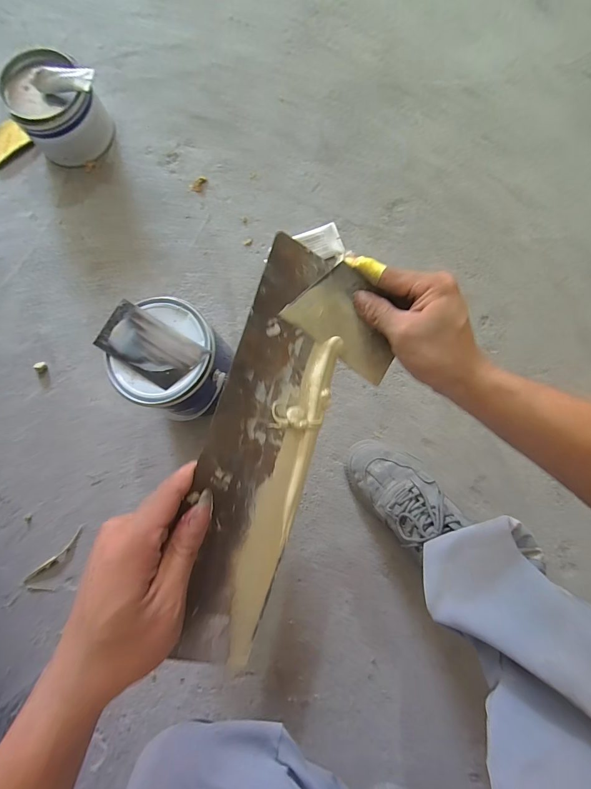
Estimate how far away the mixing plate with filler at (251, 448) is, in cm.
27.6
